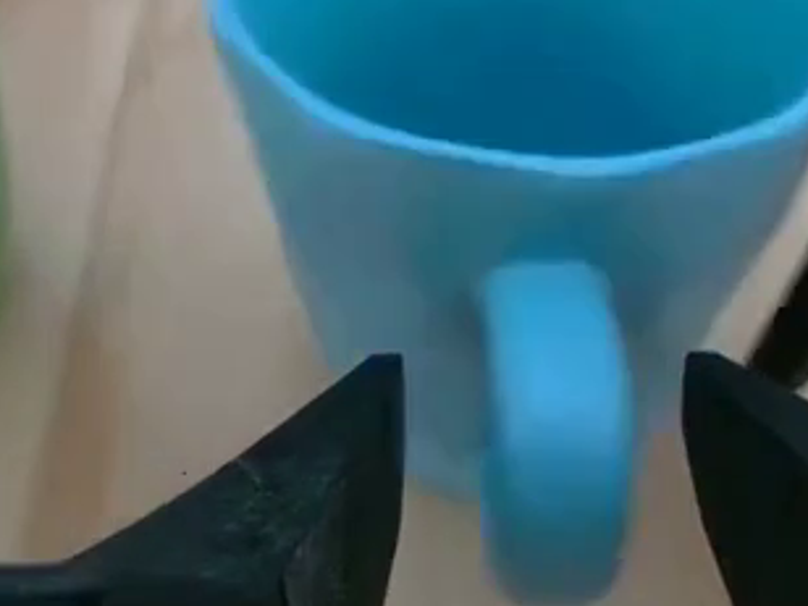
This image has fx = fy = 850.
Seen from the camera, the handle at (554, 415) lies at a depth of 9 cm.
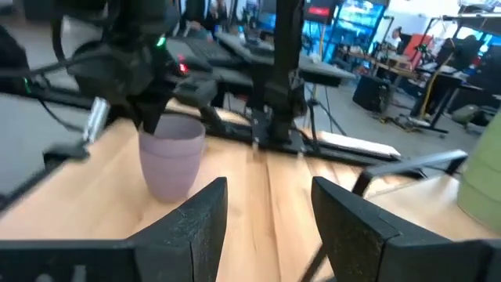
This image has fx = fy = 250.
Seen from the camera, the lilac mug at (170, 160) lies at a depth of 33 cm.
